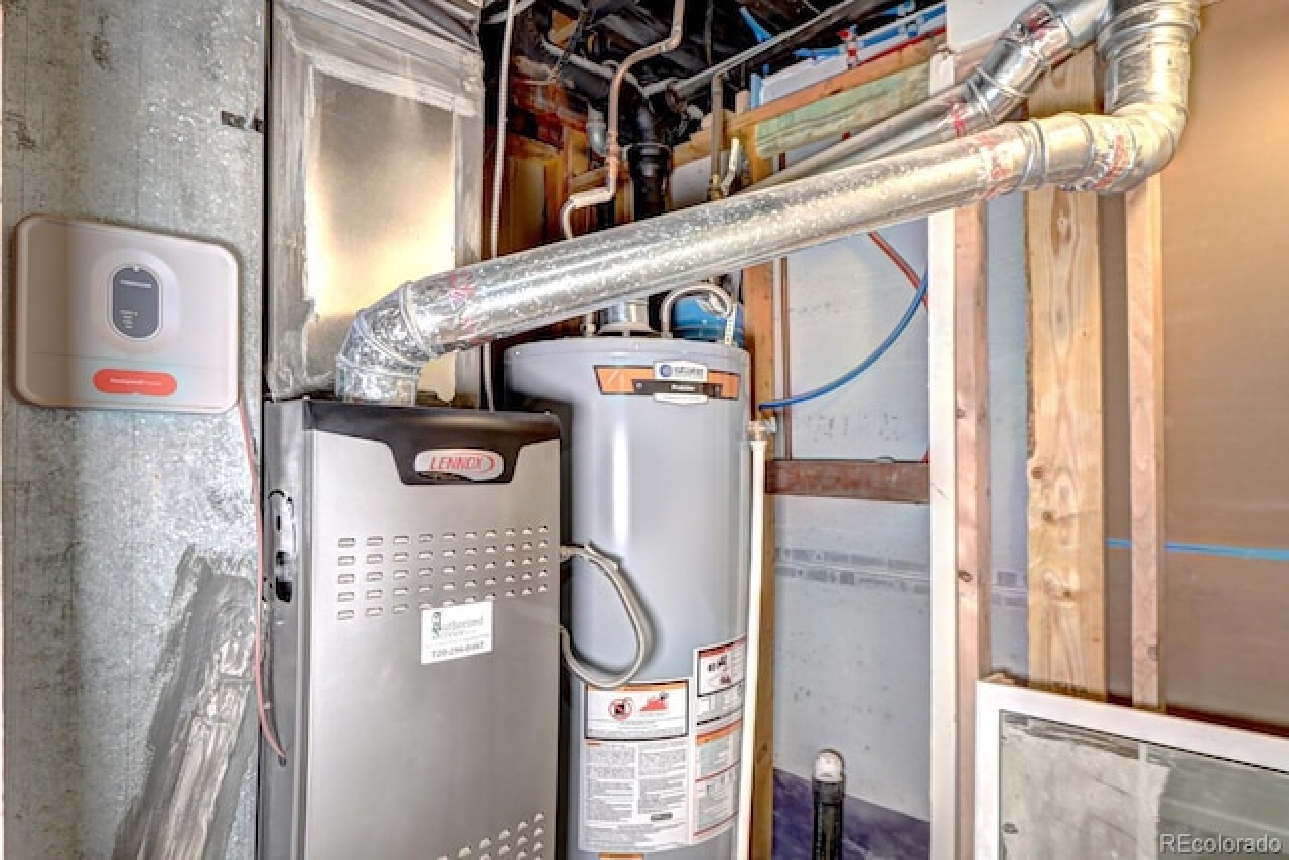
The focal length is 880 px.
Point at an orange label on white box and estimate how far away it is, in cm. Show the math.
Pixel: (135, 381)
Endpoints: (95, 379), (178, 385)
Apparent size = √((178 - 95)² + (385 - 379)²) = 83 px
Physical size ≈ 13.5 cm
Depth = focal length × physical size / apparent size = 880 × 13.5 / 83 = 143.1 cm
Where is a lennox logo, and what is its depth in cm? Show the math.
Pixel: (460, 464)
Endpoints: (415, 460), (502, 466)
Apparent size = √((502 - 415)² + (466 - 460)²) = 87 px
Physical size ≈ 15.9 cm
Depth = focal length × physical size / apparent size = 880 × 15.9 / 87 = 160.8 cm
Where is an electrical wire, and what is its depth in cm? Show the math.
Pixel: (258, 583)
Endpoints: (242, 397), (282, 760)
Apparent size = √((282 - 242)² + (760 - 397)²) = 365 px
Physical size ≈ 63.9 cm
Depth = focal length × physical size / apparent size = 880 × 63.9 / 365 = 154.1 cm
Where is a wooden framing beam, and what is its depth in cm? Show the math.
Pixel: (1068, 419)
Endpoints: (1068, 63), (1068, 691)
Apparent size = 691 - 63 = 628 px
Physical size ≈ 137.0 cm
Depth = focal length × physical size / apparent size = 880 × 137.0 / 628 = 192.0 cm
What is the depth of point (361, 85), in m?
1.799
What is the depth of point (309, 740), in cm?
146.4
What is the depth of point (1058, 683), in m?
1.934
